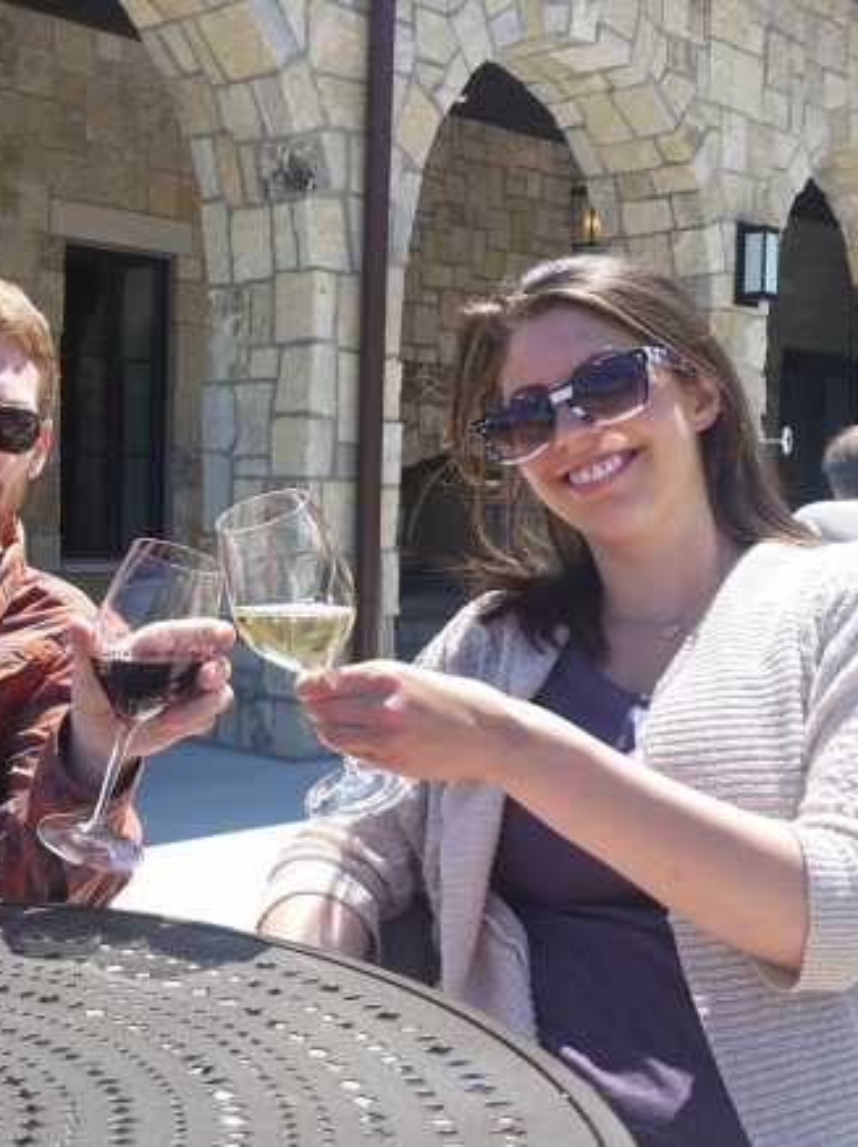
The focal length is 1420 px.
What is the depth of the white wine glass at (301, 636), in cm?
136.5
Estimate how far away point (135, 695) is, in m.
1.342
